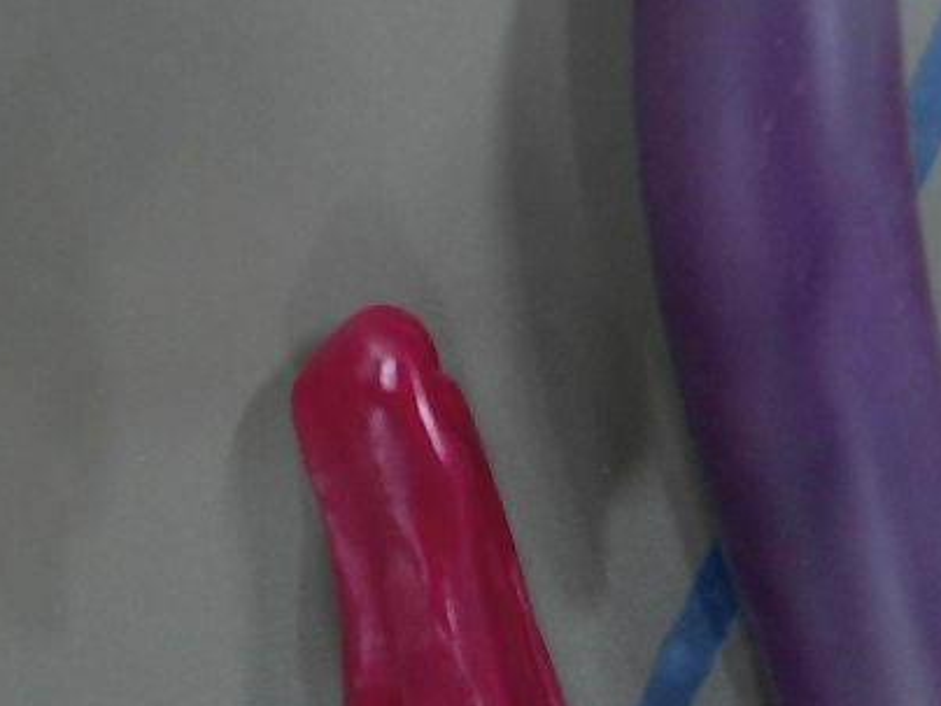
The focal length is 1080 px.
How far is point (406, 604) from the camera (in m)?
0.18
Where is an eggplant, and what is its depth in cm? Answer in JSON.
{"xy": [776, 168], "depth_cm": 16.3}
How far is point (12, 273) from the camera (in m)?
0.19
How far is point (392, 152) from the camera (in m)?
0.19
